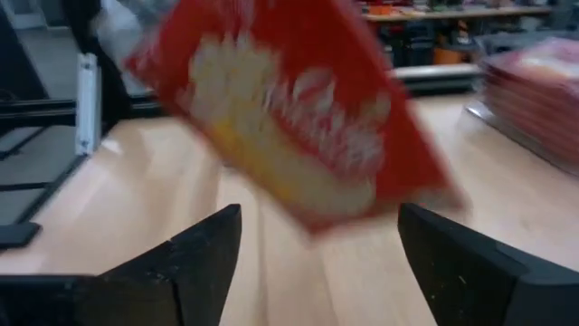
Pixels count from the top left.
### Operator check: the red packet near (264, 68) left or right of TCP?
Left.

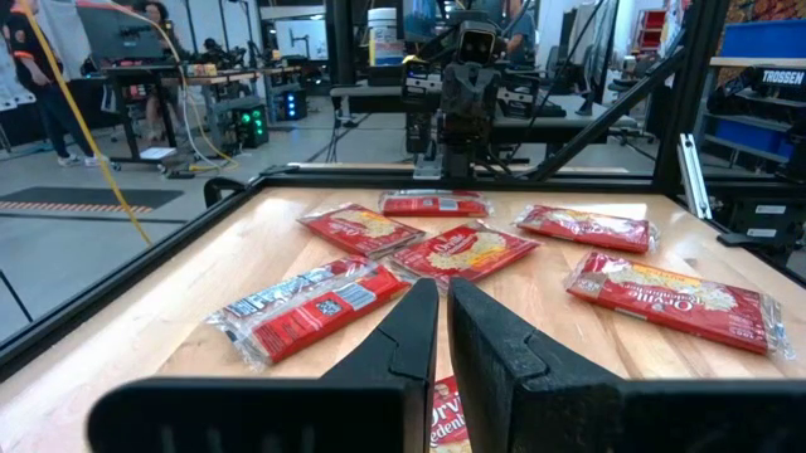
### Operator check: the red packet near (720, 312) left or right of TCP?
Right.

